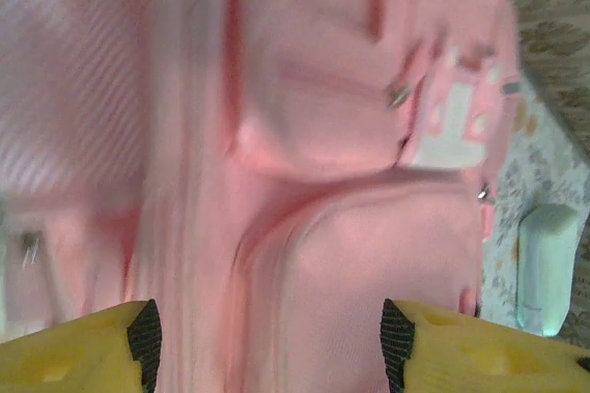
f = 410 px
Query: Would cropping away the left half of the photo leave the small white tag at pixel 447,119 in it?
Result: yes
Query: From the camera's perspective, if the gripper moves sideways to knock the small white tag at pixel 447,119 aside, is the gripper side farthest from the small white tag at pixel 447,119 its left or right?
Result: left
